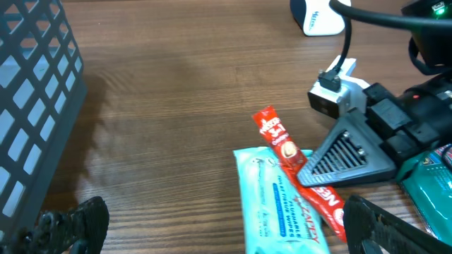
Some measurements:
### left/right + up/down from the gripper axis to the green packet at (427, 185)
Right by 20.8 centimeters and down by 8.5 centimeters

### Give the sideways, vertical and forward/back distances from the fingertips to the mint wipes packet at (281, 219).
Right by 4.9 centimeters, down by 8.9 centimeters and forward by 7.4 centimeters

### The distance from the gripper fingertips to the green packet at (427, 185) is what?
25.2 centimeters

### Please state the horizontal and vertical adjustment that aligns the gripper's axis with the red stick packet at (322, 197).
Right by 8.8 centimeters and down by 7.6 centimeters

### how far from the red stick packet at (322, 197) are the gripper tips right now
14.6 centimeters

